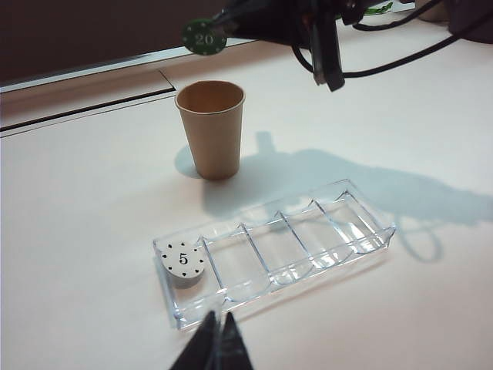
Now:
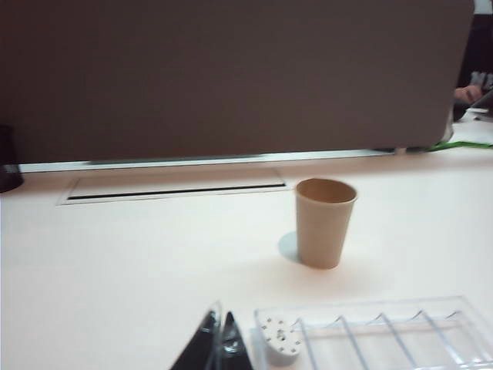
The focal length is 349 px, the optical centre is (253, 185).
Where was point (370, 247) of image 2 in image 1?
[267, 144]
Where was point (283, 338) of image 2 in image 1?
[186, 261]
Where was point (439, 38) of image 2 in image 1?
out of view
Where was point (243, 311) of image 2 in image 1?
[144, 243]
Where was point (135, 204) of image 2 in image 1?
[0, 145]
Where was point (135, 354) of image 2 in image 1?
[34, 316]
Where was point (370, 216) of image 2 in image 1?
[265, 110]
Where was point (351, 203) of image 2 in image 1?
[239, 106]
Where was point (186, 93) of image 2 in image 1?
out of view
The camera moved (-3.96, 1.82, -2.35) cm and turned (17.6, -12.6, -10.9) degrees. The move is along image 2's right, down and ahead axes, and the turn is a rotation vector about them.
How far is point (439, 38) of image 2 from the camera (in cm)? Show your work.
Match in image 1: out of view, so can't triangulate
Estimated depth ≈ 71.2 cm
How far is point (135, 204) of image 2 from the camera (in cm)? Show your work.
Match in image 1: (0, 145)
Lens distortion: small
Corrected for the turn = (0, 145) rotated by (-17.6, 12.6, 10.9) degrees = (104, 216)
Parallax in x = 104 − 135 = -31 px
Pixels from centre = 104 − 253 = -149 px
Depth = (focal length × move right − pixels from centre × move ahead) / parallax = (349 × (-3.96) − (-149) × (-2.35)) / (-31) = (-1382.04 − 350.15) / (-31) = -1732.19 / (-31) = 55.9 cm
